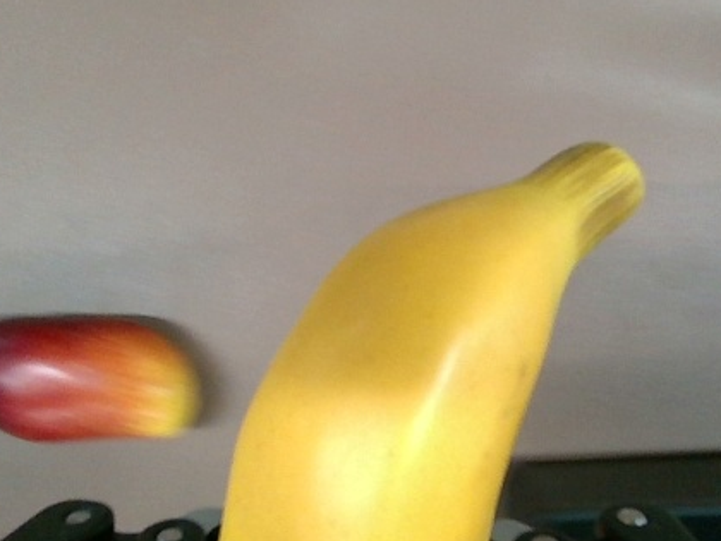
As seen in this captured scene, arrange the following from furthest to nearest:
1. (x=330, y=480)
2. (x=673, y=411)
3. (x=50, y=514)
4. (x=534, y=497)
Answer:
(x=673, y=411) → (x=534, y=497) → (x=50, y=514) → (x=330, y=480)

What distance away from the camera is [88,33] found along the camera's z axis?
0.385 meters

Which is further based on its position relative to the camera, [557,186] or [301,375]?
[557,186]

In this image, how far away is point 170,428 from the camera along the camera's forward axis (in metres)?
0.349

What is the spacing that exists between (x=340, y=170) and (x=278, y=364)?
278mm

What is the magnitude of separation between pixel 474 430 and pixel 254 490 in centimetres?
3.6

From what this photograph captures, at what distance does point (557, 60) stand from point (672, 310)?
157mm

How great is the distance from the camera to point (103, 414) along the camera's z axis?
13.24 inches

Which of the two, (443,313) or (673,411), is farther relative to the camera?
(673,411)

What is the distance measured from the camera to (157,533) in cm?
12.3

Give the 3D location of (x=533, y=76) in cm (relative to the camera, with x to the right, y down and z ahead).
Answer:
(9.9, -11.2, 37.4)

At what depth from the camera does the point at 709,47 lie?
37.0cm

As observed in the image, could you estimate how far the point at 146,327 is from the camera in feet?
1.183

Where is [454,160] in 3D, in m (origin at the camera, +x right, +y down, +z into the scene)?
(0.054, -0.063, 0.376)

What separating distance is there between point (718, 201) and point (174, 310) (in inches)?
12.47

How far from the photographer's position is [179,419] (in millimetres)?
350

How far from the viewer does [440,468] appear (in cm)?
9.5

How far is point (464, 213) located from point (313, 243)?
0.867ft

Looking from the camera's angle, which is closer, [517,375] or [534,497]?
[517,375]

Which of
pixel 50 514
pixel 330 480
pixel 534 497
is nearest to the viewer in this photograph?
pixel 330 480

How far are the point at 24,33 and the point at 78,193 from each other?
0.098 meters

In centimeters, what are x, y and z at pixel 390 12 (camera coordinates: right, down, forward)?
(1.7, -14.8, 37.8)

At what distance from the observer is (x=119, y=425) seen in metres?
0.340
